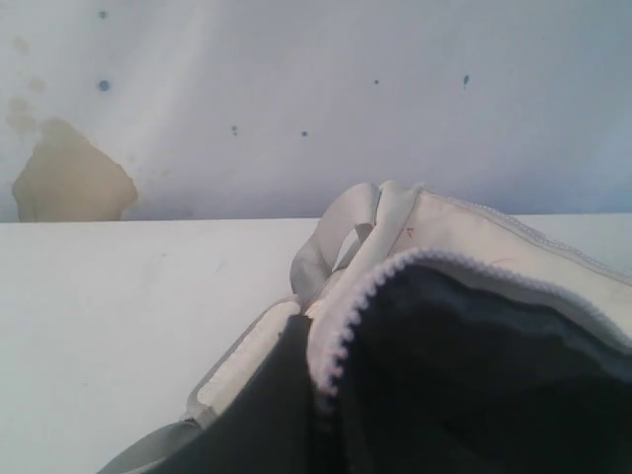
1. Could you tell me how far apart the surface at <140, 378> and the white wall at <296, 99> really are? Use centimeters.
The surface at <140, 378> and the white wall at <296, 99> are 26.3 centimeters apart.
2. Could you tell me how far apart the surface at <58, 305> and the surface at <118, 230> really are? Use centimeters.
The surface at <58, 305> and the surface at <118, 230> are 9.1 centimeters apart.
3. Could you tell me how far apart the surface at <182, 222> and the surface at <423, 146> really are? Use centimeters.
The surface at <182, 222> and the surface at <423, 146> are 25.9 centimeters apart.
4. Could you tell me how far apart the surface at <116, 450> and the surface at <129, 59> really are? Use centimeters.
The surface at <116, 450> and the surface at <129, 59> are 27.7 centimeters apart.
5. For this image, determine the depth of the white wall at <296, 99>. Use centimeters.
In this image, the depth of the white wall at <296, 99> is roughly 43.9 centimeters.
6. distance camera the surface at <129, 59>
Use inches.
In camera coordinates, the surface at <129, 59> has a depth of 14.6 inches.
